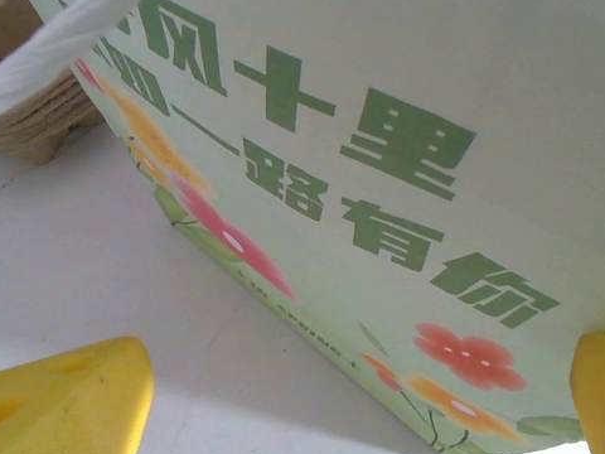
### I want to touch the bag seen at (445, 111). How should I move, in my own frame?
1.1 centimetres to the right, 5.0 centimetres up, 0.3 centimetres back.

